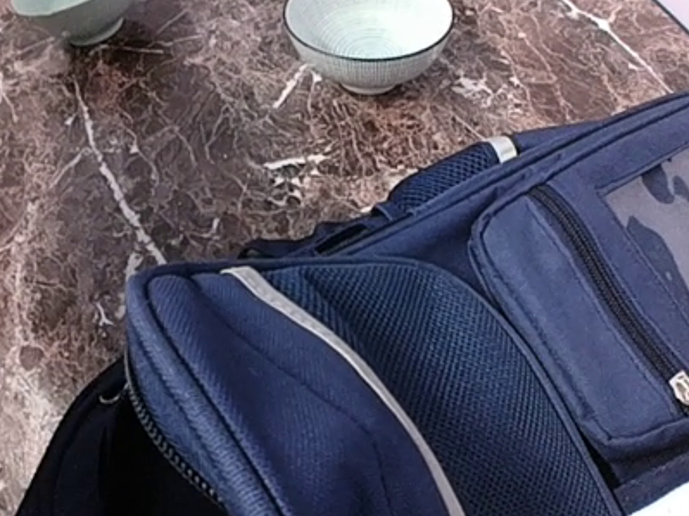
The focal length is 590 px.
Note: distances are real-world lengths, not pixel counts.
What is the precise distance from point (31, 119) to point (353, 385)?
0.40m

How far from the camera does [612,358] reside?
202 mm

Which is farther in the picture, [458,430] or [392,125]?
[392,125]

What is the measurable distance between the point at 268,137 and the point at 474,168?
16.0 cm

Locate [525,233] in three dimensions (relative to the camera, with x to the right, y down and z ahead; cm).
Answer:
(7.2, -1.0, 23.0)

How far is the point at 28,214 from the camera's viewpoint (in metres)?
0.36

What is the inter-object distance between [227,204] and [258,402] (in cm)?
26.7

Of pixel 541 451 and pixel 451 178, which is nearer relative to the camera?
pixel 541 451

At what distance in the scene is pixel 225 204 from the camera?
0.36 metres

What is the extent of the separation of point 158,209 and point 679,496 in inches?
12.64

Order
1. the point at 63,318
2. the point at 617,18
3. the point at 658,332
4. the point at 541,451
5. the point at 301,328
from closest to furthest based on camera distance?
the point at 301,328
the point at 541,451
the point at 658,332
the point at 63,318
the point at 617,18

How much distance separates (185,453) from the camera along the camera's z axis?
9.5 centimetres

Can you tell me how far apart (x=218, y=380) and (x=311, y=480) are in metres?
0.02

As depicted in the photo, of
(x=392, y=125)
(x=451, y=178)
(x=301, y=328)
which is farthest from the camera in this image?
(x=392, y=125)

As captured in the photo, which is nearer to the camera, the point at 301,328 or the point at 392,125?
the point at 301,328

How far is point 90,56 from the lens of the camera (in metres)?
0.45

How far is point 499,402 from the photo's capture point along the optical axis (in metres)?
0.19

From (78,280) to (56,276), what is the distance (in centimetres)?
1.7

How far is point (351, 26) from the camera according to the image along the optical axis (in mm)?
404

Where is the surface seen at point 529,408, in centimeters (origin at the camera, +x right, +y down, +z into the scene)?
(6.3, 5.0, 19.0)

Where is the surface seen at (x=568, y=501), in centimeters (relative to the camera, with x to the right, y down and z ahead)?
(7.4, 7.7, 17.1)

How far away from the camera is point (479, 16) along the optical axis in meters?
0.46

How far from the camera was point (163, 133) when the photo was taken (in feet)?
1.30
